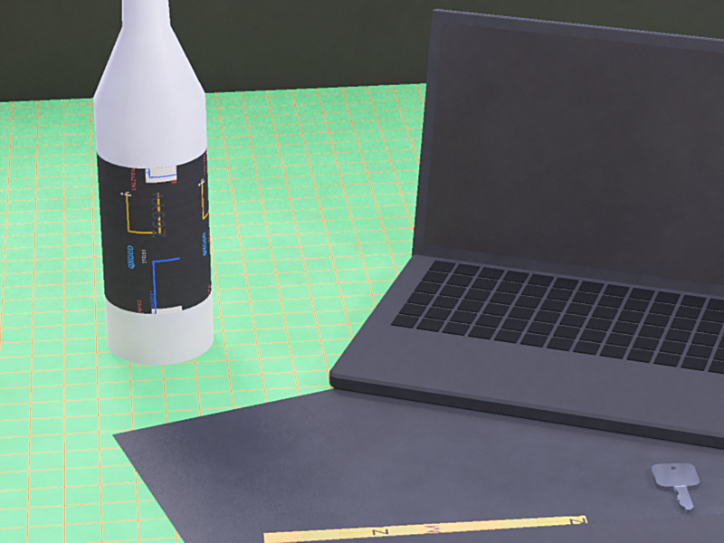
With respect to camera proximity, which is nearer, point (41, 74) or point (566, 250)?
point (566, 250)

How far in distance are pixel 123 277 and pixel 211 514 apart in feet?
0.743

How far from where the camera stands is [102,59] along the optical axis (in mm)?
2078

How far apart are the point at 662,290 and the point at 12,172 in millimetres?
571

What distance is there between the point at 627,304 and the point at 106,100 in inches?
16.09

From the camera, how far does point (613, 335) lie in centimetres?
164.5

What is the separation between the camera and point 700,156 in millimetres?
1690

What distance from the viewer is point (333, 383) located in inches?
62.94

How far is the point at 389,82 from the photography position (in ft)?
6.954

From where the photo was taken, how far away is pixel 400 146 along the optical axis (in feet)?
6.534

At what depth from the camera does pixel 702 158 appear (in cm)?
169.0

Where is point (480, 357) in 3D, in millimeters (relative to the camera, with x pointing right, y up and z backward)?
(82, -60, -1617)

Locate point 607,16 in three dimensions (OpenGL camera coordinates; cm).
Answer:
(22.3, 23.1, -211.6)

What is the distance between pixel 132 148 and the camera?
5.134ft

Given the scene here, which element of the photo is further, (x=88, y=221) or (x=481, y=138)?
(x=88, y=221)

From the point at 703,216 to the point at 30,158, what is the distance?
23.51 inches

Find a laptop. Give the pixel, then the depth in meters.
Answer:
[562, 233], 1.730 meters

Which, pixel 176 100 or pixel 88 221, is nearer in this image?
pixel 176 100
